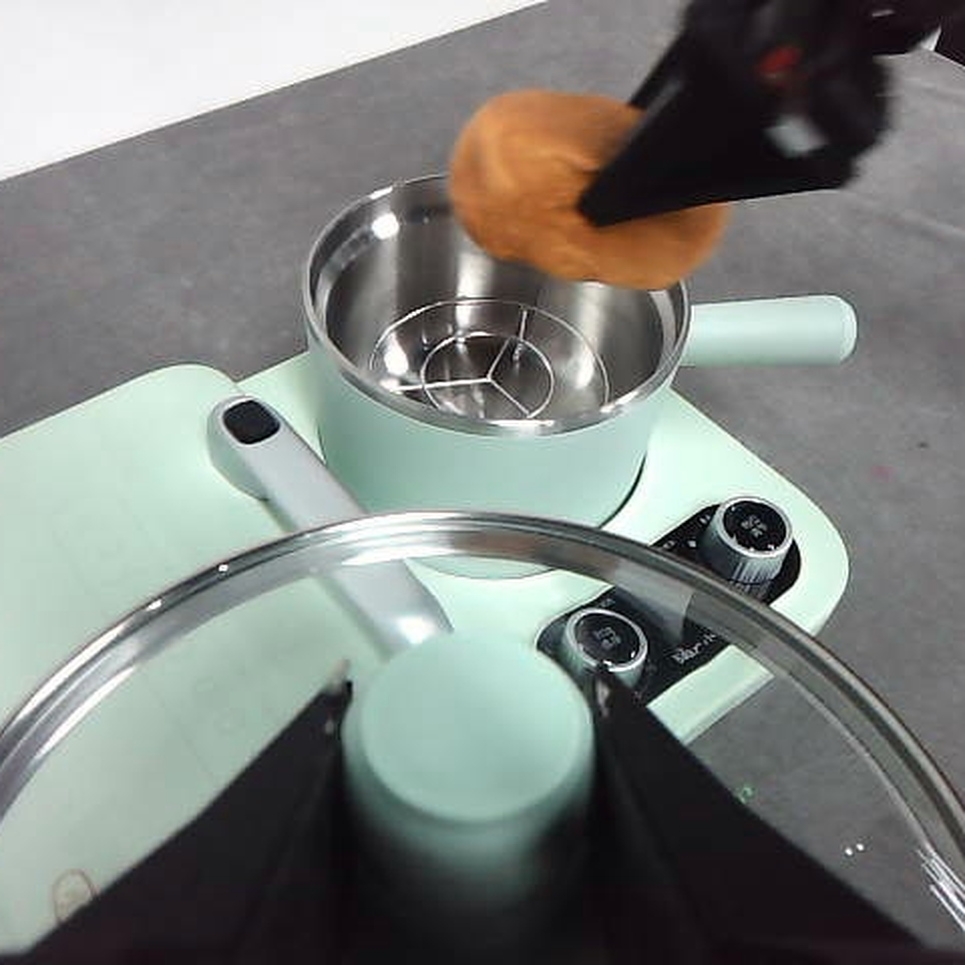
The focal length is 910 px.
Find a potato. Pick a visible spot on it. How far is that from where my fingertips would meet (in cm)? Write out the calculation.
Where the fingertips would meet: at (477, 702), depth ~ 12.3 cm
Potato: at (559, 185), depth ~ 30.2 cm
Forward = object depth - fingertip depth = 30.2 - 12.3 = 17.9 cm
Right of the fingertips ~ 2.9 cm
Down from the fingertips ~ -12.8 cm
Straight-line distance = sqrt(forward**2 + right**2 + down**2) = sqrt(17.9**2 + 2.9**2 + (-12.8)**2) = 22.2 cm
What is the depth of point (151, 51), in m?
0.644
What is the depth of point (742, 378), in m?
0.550
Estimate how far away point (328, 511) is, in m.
0.310
